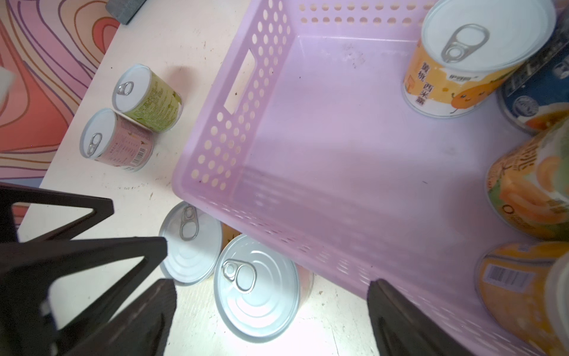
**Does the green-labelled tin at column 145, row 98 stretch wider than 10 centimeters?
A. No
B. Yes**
A.

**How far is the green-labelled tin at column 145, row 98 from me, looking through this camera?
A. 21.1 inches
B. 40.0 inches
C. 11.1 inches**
C.

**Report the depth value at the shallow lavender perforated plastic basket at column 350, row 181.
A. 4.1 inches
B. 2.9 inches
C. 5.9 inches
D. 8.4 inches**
D.

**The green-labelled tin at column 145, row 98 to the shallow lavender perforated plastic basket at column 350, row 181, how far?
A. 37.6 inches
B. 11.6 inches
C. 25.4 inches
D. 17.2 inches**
B.

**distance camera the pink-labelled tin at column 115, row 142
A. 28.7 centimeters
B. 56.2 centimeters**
A.

